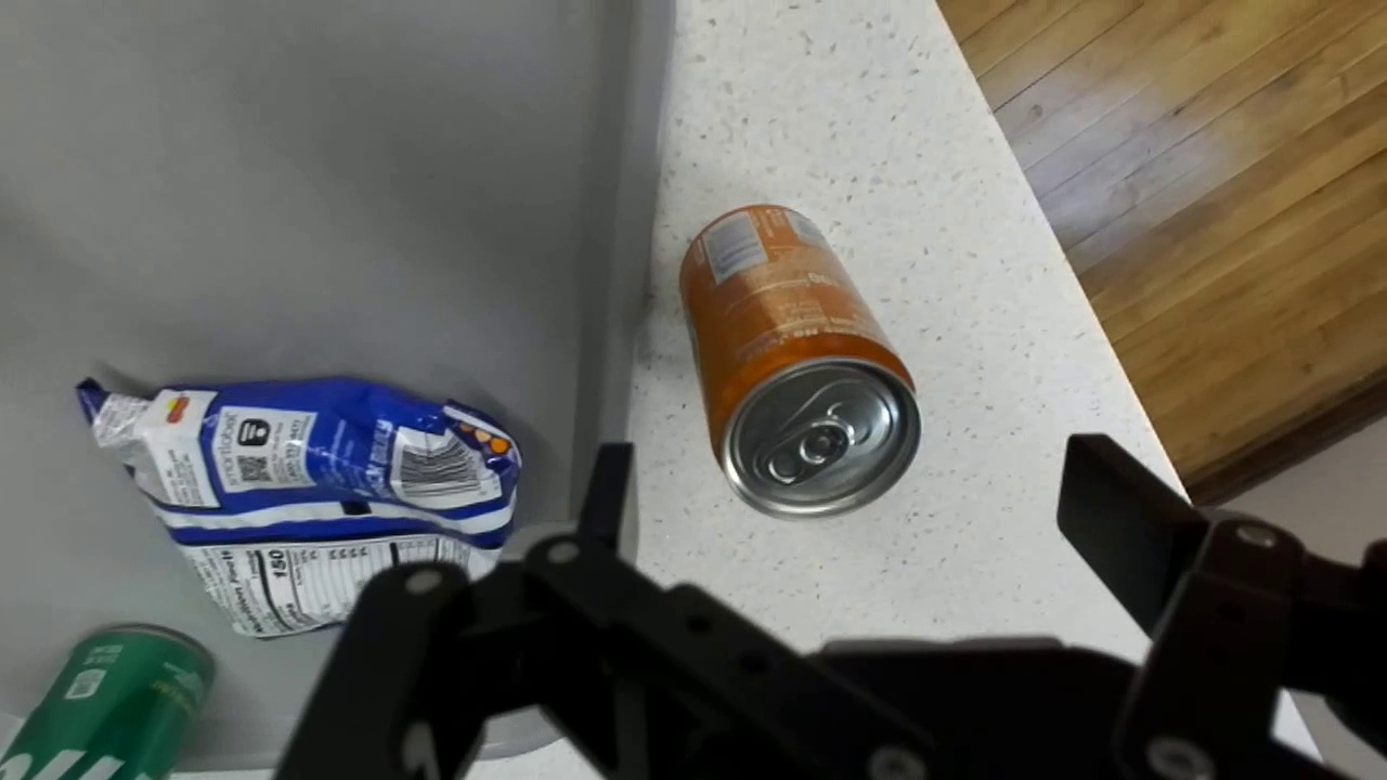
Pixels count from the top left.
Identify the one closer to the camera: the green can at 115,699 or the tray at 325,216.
The tray.
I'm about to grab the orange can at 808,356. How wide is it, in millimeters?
Approximately 51 millimetres.
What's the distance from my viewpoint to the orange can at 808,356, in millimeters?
Approximately 195 millimetres.
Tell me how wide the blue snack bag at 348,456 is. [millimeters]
Approximately 124 millimetres.
